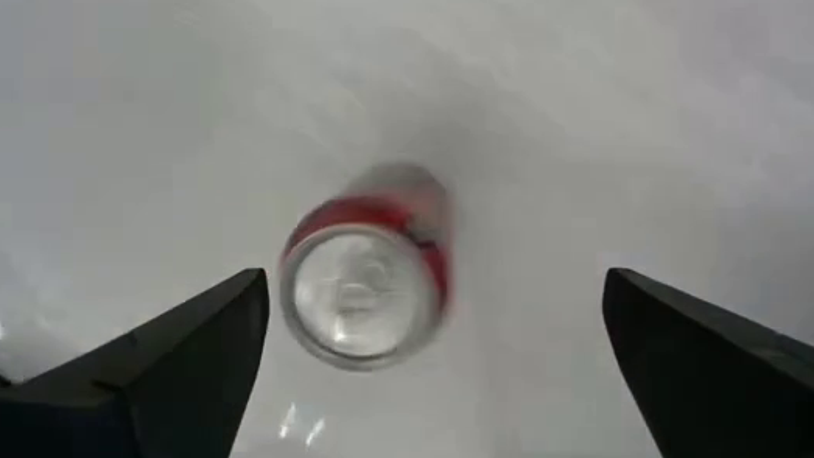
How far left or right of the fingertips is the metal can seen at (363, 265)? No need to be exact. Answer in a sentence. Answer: The side offset from the fingertips to the metal can seen at (363, 265) works out to 0.02 m to the left.
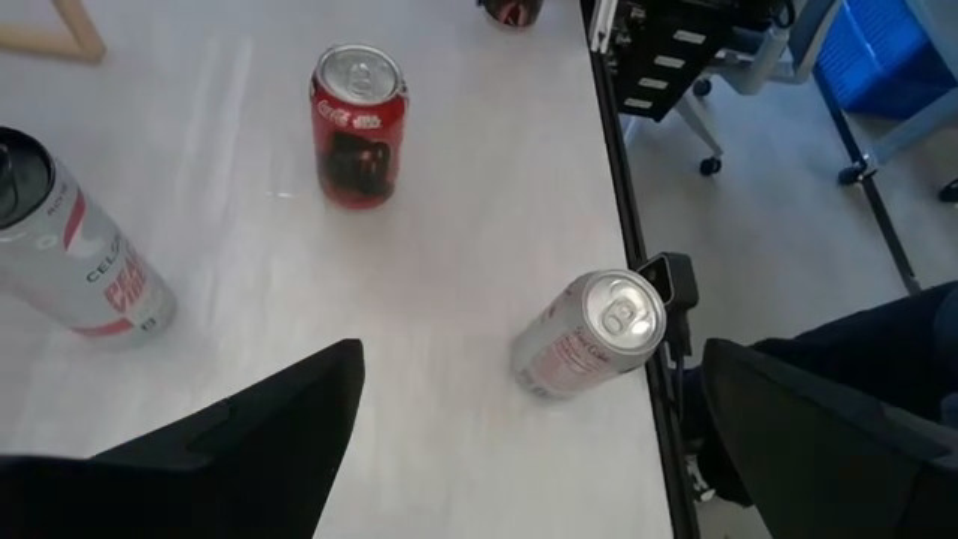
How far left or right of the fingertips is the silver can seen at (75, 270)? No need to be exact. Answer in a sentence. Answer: The side offset from the fingertips to the silver can seen at (75, 270) works out to 0.21 m to the left.
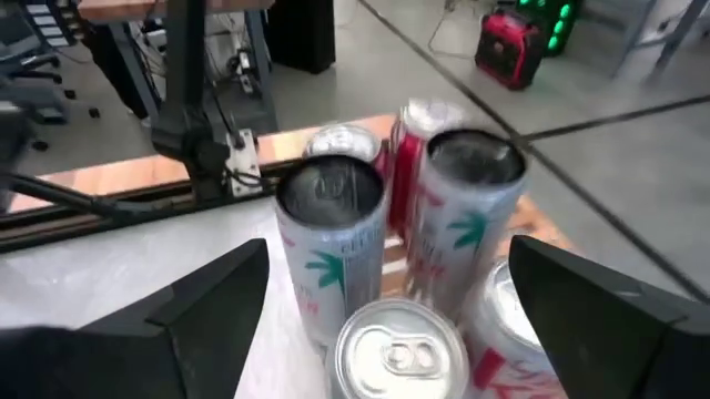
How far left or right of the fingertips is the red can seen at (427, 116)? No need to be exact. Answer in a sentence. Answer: The side offset from the fingertips to the red can seen at (427, 116) works out to 0.04 m to the right.
